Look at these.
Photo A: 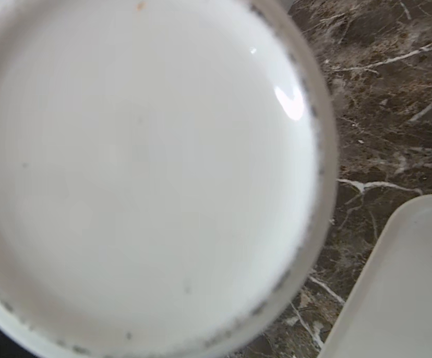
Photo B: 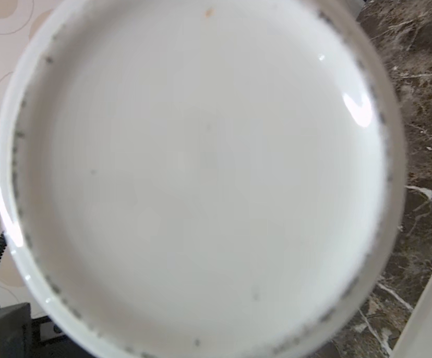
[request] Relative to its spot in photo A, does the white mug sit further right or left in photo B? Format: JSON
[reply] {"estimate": "right"}
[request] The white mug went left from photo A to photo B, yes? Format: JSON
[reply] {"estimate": "no"}
